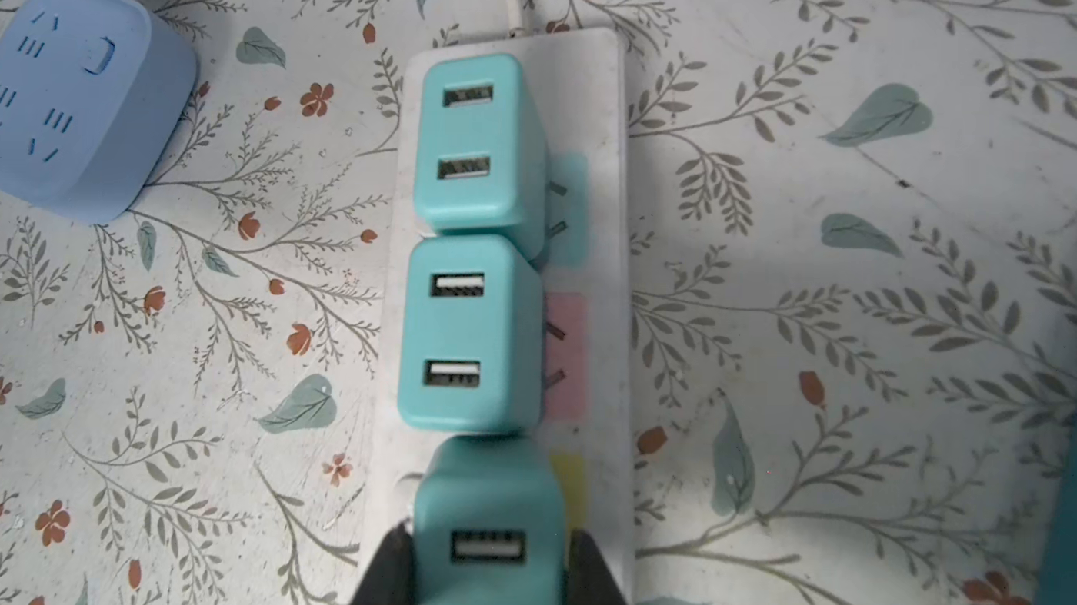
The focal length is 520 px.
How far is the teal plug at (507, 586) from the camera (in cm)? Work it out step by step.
Real span ≈ 2.4 cm
Edge pixels: (415, 586), (564, 586)
Apparent span = 564 − 415 = 149 px
Distance = focal length × real span ÷ apparent span = 520 × 2.4 ÷ 149 = 8.4 cm
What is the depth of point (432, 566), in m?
0.084
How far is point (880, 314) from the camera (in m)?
0.158
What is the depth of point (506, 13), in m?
0.218
